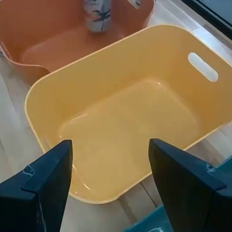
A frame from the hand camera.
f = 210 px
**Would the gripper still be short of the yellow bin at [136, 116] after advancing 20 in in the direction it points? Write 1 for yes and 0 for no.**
0

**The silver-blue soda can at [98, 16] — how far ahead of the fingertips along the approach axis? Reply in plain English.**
The approach-axis offset between the TCP and the silver-blue soda can at [98, 16] is 36.2 cm.

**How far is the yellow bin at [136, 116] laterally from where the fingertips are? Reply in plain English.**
To be in line with the yellow bin at [136, 116], the fingertips should slide 6.3 cm to the right.

